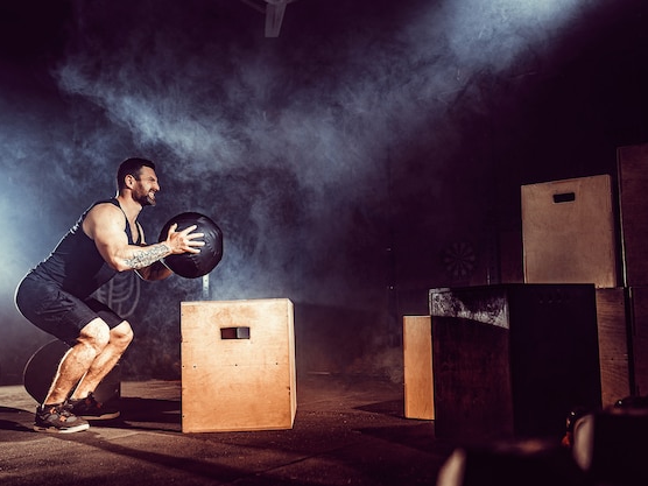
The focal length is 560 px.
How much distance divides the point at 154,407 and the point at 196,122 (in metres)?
4.70

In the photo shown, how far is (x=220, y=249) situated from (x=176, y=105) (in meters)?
4.76

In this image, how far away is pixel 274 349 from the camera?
3.81 meters

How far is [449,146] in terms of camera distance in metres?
7.30

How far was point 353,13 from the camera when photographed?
780cm

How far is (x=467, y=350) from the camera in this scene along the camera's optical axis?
3178 millimetres

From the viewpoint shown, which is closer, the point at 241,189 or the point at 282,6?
the point at 282,6

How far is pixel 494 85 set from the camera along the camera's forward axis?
708 cm

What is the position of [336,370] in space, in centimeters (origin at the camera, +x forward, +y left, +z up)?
(767, -17, -175)

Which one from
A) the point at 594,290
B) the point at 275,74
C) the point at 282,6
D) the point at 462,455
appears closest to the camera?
the point at 462,455

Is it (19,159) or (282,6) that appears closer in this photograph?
(282,6)

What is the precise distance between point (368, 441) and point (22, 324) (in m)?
7.15

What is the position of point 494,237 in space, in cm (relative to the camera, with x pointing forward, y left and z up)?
(690, -211, 7)

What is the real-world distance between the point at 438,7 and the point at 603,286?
16.4 feet

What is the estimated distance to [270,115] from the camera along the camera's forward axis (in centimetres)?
822

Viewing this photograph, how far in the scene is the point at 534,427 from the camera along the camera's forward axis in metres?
2.93

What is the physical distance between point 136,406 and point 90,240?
1.86m

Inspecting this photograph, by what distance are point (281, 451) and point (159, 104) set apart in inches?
266

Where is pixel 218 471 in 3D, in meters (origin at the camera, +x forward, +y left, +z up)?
(2.77, 0.53, -1.14)

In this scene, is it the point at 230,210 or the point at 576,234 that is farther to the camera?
the point at 230,210

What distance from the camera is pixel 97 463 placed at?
303cm

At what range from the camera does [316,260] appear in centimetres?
789

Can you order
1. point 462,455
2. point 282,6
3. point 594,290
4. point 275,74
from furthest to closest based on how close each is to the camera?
1. point 275,74
2. point 282,6
3. point 594,290
4. point 462,455
